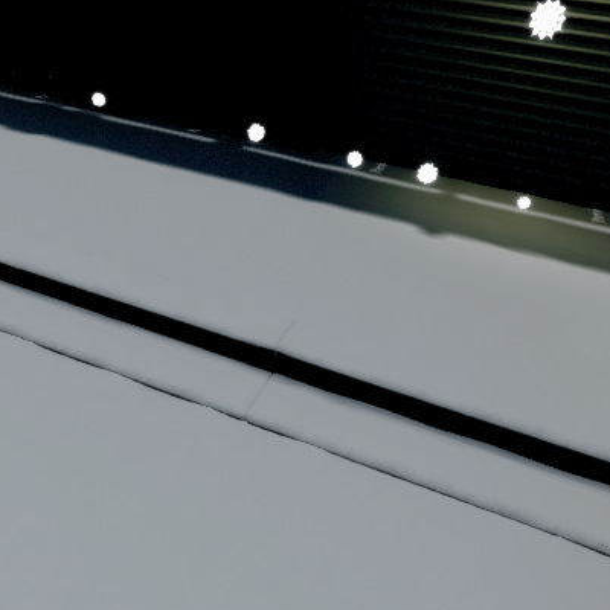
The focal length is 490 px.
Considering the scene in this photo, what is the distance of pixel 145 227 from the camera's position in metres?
4.18

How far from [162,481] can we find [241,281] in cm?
164

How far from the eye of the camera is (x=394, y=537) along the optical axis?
7.41ft

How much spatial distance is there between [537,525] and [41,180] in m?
4.98

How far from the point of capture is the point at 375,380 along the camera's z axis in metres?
2.81

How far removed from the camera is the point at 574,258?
4583 mm

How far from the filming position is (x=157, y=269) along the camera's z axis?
143 inches

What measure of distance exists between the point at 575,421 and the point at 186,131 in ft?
19.3

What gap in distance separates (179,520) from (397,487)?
1125 millimetres

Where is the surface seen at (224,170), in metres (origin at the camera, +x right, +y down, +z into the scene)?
(-0.89, -1.48, 5.59)

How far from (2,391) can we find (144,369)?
0.80m

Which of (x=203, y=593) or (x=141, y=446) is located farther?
(x=141, y=446)

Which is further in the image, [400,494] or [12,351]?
[12,351]

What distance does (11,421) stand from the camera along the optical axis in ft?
8.58

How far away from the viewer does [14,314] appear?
3.28 metres

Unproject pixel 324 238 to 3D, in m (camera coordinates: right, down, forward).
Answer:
(0.17, -0.57, 4.35)

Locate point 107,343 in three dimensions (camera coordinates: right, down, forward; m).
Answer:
(-1.28, 0.26, 3.14)

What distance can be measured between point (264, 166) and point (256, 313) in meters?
3.13

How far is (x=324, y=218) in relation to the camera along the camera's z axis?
4716 mm

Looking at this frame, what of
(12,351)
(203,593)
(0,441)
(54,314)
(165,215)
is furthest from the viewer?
(165,215)

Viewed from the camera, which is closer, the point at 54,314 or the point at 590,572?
the point at 590,572

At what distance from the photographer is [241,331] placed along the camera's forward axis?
3048mm

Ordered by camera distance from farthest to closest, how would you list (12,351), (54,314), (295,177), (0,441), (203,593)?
(295,177)
(54,314)
(12,351)
(0,441)
(203,593)
